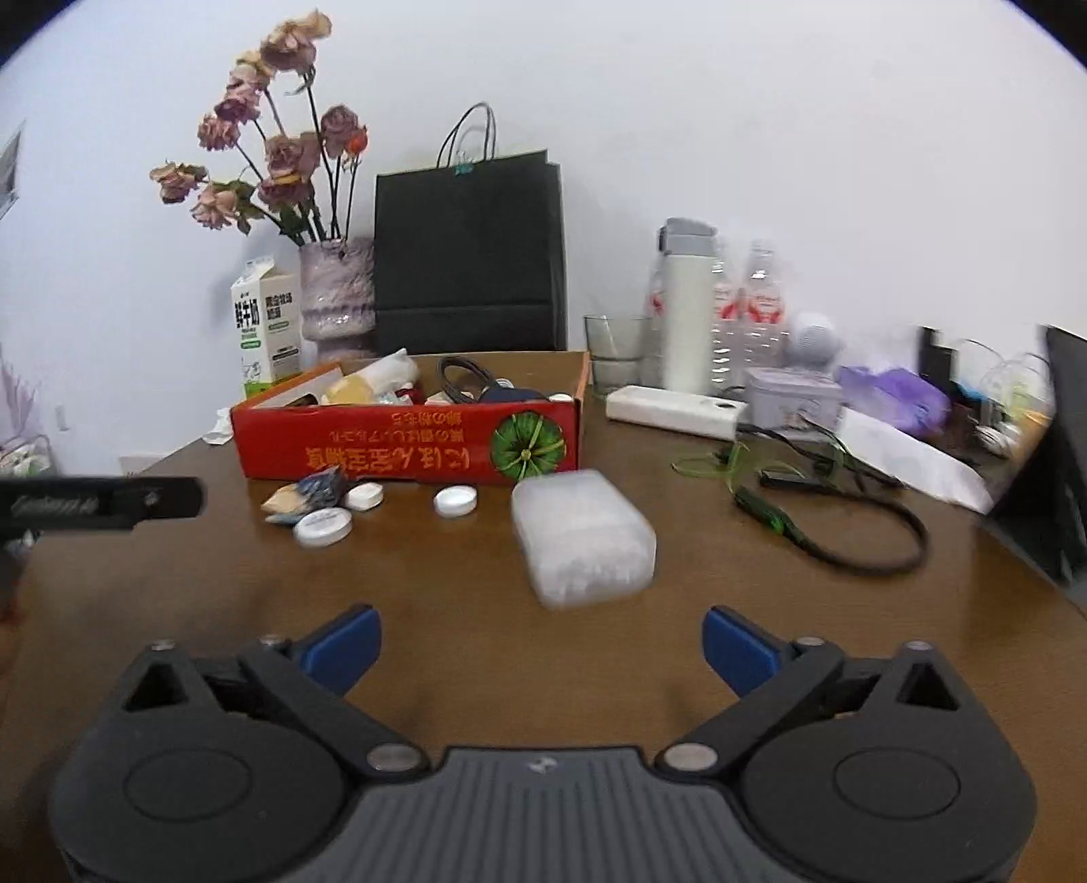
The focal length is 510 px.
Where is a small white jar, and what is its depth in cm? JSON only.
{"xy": [364, 496], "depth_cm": 37.7}
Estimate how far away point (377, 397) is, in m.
0.537
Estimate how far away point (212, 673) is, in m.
0.071
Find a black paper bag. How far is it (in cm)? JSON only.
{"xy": [469, 259], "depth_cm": 59.5}
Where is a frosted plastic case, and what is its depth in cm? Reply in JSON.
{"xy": [583, 537], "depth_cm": 26.1}
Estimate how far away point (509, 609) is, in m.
0.267
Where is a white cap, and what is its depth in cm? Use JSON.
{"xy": [456, 503], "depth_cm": 36.3}
